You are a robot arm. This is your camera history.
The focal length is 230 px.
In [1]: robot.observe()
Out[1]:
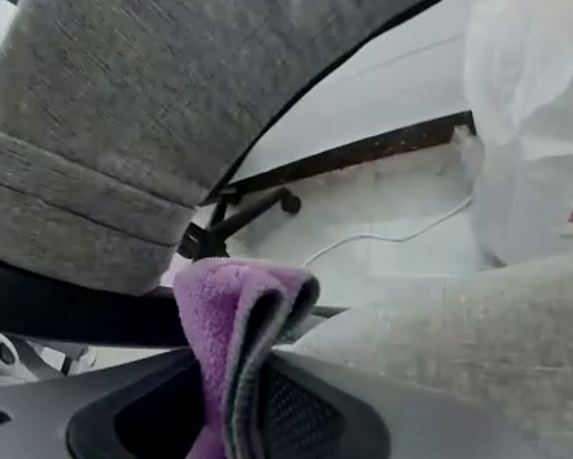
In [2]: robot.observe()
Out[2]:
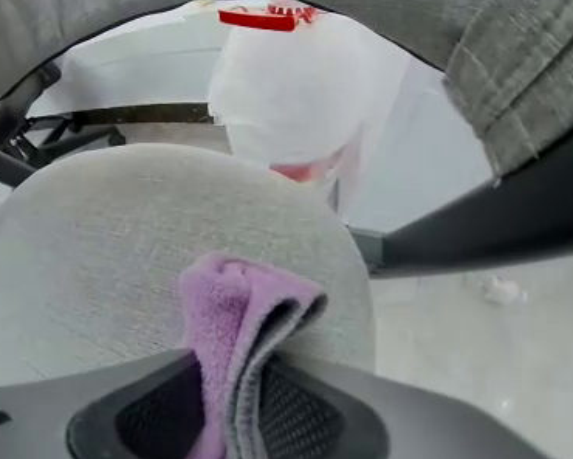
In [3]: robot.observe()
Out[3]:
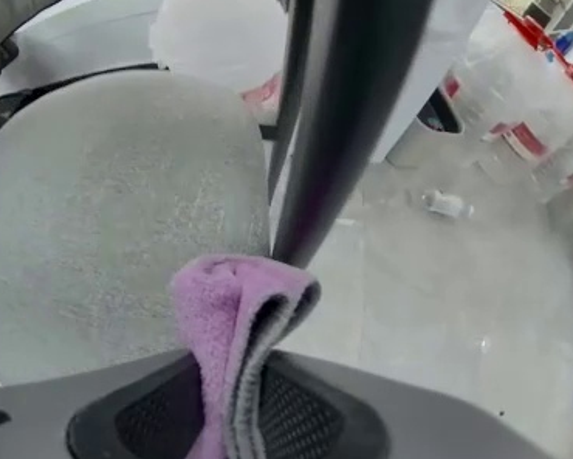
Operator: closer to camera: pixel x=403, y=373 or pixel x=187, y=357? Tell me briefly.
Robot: Pixel x=187, y=357, it seems.
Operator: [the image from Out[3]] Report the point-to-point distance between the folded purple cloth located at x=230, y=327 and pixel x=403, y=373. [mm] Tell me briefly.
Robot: Looks like 686 mm.
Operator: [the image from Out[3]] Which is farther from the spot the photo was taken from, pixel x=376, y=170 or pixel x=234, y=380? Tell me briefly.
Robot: That would be pixel x=376, y=170.
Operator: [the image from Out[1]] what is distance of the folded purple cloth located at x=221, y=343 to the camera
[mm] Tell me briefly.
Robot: Estimated at 86 mm.
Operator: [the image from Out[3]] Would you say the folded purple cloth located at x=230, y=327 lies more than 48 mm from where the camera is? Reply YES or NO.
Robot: YES
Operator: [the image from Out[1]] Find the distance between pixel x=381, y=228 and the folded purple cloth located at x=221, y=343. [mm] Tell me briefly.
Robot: approx 642 mm
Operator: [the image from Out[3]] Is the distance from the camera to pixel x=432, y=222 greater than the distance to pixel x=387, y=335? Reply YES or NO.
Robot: YES
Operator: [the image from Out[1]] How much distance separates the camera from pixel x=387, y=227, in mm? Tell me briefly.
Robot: About 646 mm.
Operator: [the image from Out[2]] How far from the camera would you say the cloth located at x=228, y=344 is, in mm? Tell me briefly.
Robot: The cloth located at x=228, y=344 sits about 88 mm away.
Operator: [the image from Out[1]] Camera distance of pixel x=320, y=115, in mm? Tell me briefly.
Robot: Around 650 mm.
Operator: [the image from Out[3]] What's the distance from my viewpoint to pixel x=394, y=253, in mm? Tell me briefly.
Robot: Approximately 661 mm.
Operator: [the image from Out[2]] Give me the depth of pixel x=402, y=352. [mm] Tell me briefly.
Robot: It's roughly 526 mm from the lens.
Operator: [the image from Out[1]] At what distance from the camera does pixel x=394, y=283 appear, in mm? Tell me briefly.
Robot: 576 mm or so.
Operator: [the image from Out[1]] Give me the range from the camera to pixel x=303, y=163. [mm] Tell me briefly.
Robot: Pixel x=303, y=163 sits about 844 mm away.
